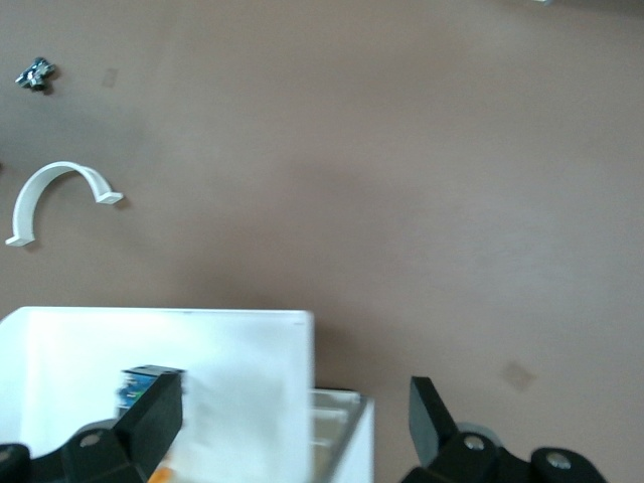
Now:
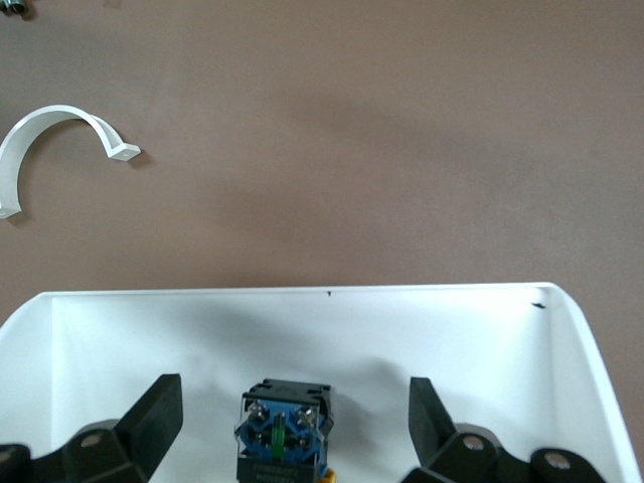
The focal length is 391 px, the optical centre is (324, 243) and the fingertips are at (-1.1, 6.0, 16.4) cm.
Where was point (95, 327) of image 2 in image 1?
[67, 336]
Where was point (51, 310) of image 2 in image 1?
[28, 321]
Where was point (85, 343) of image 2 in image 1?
[56, 349]
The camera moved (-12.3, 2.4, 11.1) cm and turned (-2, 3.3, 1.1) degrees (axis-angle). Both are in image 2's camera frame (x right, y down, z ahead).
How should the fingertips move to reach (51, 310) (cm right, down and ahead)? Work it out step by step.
Same point in image 1: (28, 321)
Lens distortion: too large to triangulate
Depth ≈ 21.0 cm
Right of the camera ≈ -14.9 cm
Down from the camera ≈ 3.7 cm
Offset = (right, down, depth) - fingertips = (-14.9, 3.7, 21.0) - (-1.1, 6.0, 16.4) = (-13.8, -2.3, 4.6) cm
Between the fingers? no
